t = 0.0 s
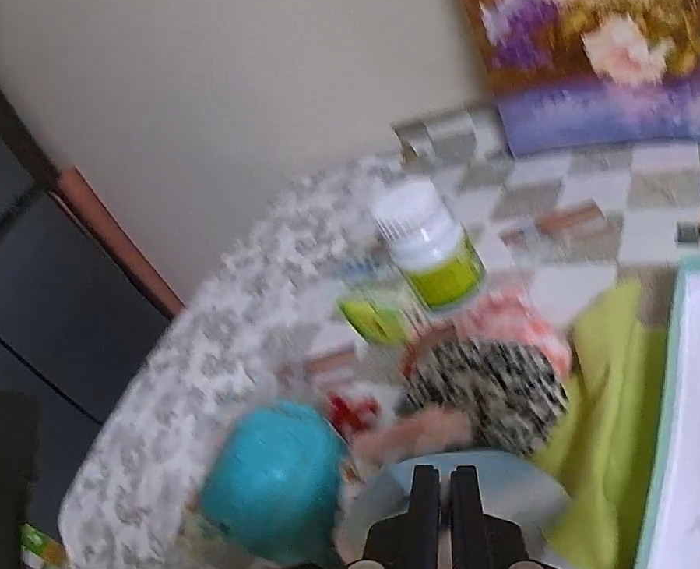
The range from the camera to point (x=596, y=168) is 0.40 m.
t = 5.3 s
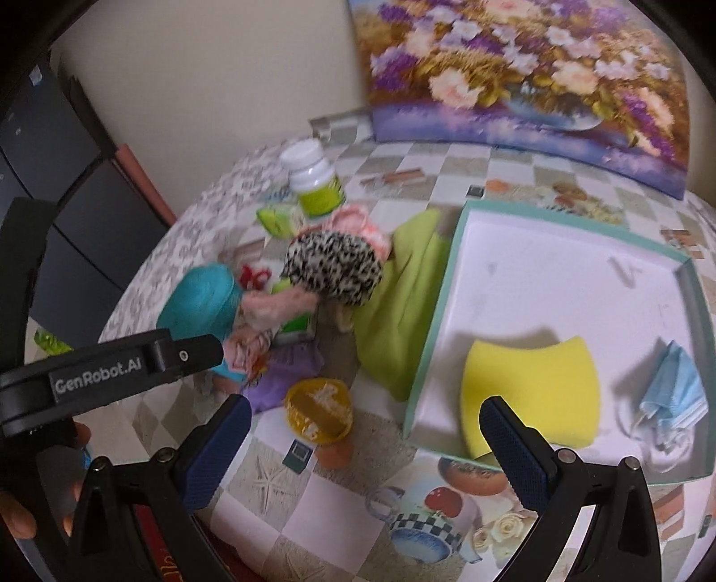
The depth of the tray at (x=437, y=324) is 0.19 m.
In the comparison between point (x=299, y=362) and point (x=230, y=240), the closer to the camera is point (x=299, y=362).
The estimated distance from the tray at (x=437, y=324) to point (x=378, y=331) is 0.04 m.
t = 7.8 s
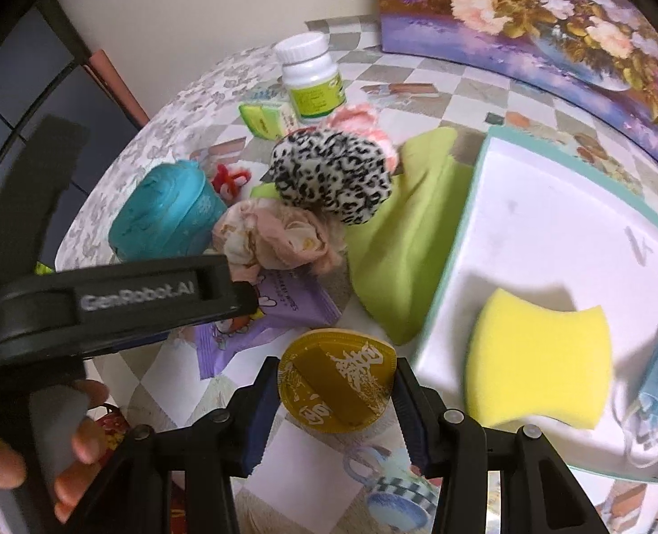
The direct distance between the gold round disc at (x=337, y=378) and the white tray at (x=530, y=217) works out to 0.19 m.
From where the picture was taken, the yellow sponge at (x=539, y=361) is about 0.11 m away.
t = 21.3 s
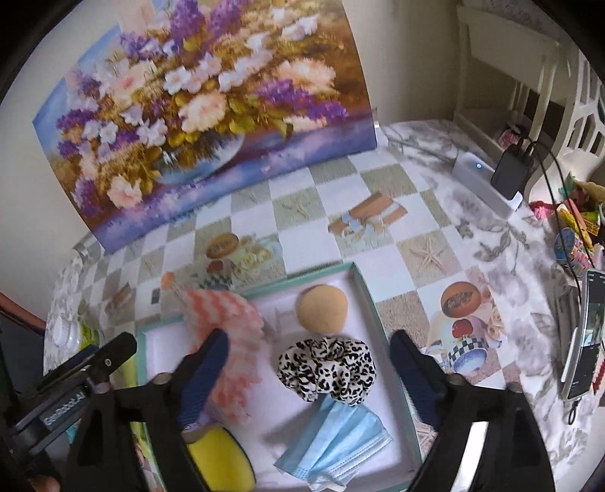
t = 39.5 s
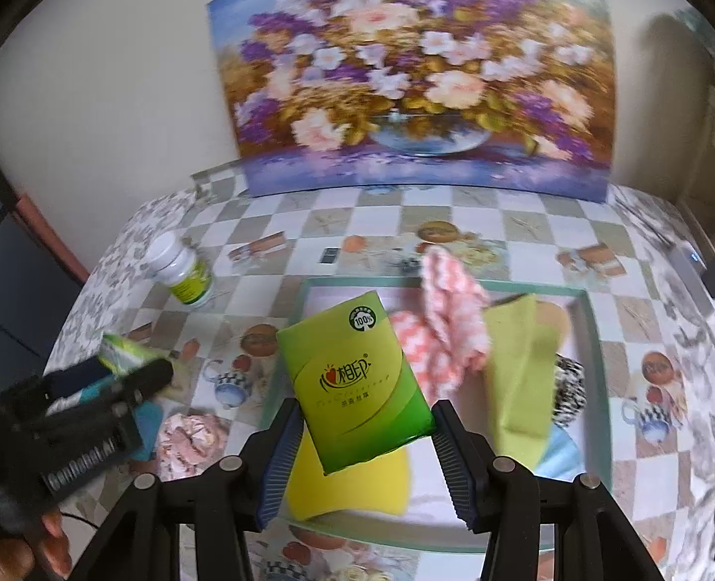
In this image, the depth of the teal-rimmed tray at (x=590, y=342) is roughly 0.22 m.
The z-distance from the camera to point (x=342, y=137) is 0.40 m.
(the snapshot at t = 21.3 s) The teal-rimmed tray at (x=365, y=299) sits 0.22 m from the camera.
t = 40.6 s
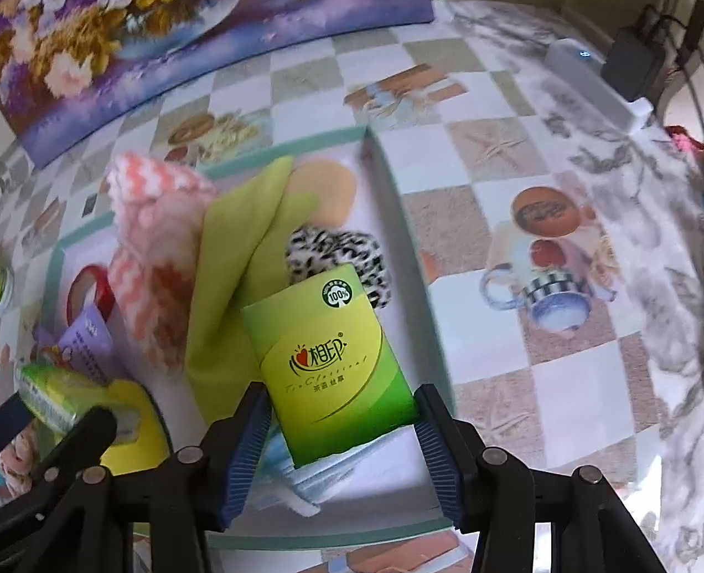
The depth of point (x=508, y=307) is 0.18 m.
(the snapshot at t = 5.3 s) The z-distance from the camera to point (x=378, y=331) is 0.21 m.
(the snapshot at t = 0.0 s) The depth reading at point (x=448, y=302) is 0.35 m.
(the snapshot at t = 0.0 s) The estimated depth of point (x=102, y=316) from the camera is 1.39 m.
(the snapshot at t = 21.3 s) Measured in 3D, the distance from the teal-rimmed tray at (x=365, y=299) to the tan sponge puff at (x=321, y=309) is 0.04 m.
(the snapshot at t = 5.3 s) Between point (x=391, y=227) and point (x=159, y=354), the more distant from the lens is point (x=391, y=227).
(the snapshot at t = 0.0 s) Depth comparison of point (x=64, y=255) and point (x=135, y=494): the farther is point (x=64, y=255).
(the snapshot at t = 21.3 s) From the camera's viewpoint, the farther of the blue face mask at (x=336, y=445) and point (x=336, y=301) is point (x=336, y=301).
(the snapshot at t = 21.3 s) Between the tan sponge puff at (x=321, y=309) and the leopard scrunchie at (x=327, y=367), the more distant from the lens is the tan sponge puff.
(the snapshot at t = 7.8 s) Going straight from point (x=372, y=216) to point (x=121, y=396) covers 0.28 m.
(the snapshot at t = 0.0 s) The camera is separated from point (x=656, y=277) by 0.28 m.
